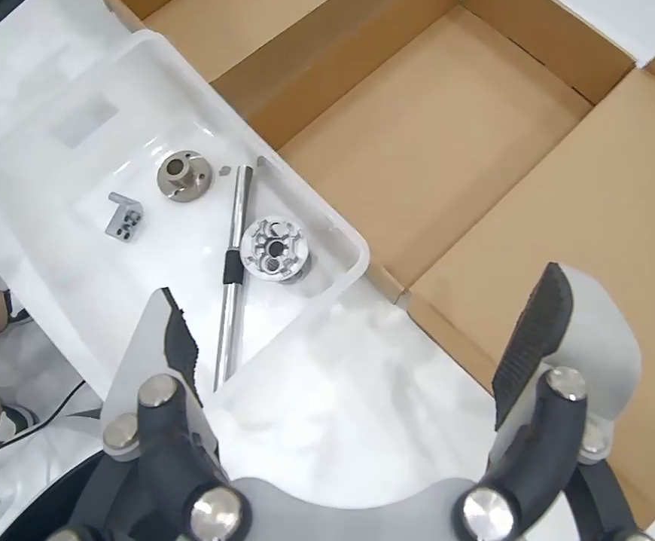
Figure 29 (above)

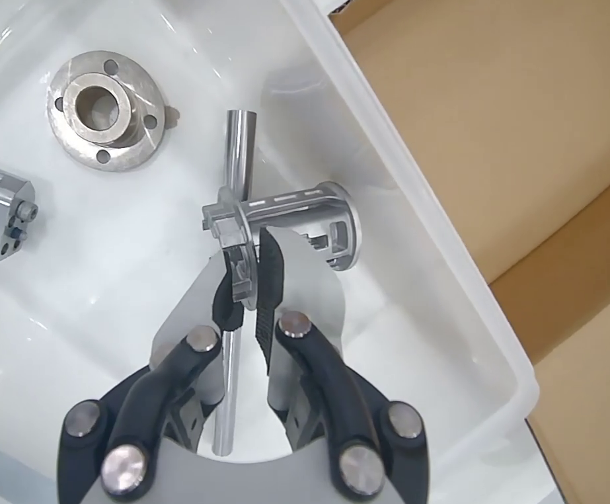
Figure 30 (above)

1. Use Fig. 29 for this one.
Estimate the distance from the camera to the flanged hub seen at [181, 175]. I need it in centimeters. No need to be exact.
37 centimeters.
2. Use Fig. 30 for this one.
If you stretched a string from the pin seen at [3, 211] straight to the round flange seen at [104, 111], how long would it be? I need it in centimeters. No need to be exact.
Just about 7 centimeters.
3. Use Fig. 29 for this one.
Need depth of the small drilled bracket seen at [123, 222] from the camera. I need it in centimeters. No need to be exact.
Close to 38 centimeters.
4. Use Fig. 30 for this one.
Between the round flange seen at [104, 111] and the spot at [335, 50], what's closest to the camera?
The spot at [335, 50] sits closer.
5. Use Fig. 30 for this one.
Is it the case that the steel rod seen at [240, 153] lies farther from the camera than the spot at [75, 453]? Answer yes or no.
Yes
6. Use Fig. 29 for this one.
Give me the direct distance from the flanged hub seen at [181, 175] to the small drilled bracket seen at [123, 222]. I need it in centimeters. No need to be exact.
approx 7 centimeters
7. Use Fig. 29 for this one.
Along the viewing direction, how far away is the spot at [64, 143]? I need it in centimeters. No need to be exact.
Its depth is about 36 centimeters.
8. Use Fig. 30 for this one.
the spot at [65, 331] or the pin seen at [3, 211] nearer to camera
The pin seen at [3, 211] is in front.
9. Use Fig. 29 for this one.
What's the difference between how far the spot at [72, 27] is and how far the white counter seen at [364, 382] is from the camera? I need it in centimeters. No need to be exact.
The spot at [72, 27] sits 12 centimeters further back.
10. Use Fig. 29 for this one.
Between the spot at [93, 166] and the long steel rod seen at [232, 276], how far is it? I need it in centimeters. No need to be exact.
About 20 centimeters, straight-line.
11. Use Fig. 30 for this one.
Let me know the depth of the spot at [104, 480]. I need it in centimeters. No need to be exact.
Looks like 5 centimeters.
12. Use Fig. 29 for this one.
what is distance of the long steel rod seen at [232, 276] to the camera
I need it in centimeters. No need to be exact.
I'd say 36 centimeters.
